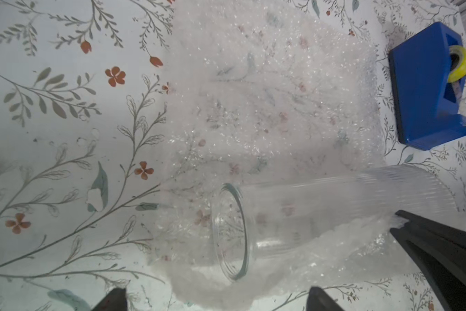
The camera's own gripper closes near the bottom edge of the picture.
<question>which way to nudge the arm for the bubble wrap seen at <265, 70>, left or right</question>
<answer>right</answer>
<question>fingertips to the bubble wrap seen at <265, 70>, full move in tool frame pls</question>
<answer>1.8 in right, 2.5 in up and 8.5 in forward</answer>
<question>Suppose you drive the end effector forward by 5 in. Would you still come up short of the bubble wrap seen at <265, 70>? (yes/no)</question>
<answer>yes</answer>
